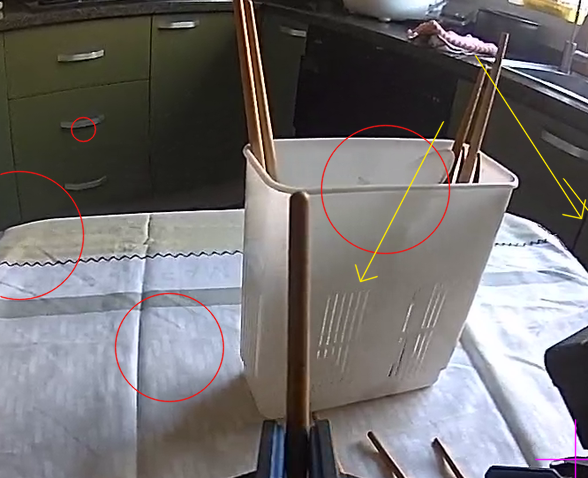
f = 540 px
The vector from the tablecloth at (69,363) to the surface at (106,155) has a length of 151 cm.
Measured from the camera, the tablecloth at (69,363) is 34 cm away.
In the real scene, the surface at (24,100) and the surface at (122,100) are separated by 32 cm, point to point.
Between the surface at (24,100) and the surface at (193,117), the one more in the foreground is the surface at (24,100).
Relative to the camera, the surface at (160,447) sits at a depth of 29 cm.
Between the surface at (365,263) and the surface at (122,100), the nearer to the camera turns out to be the surface at (365,263).
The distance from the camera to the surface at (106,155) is 173 cm.
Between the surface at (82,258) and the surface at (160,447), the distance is 22 cm.
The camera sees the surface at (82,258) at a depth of 45 cm.
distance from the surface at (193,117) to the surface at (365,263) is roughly 168 cm
